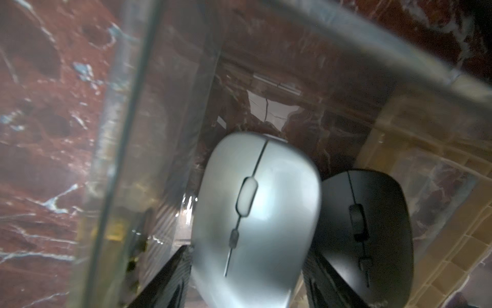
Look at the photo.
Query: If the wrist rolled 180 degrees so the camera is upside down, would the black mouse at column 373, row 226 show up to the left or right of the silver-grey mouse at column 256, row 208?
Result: Left.
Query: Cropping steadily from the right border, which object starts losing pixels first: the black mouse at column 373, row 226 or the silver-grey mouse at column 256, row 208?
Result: The black mouse.
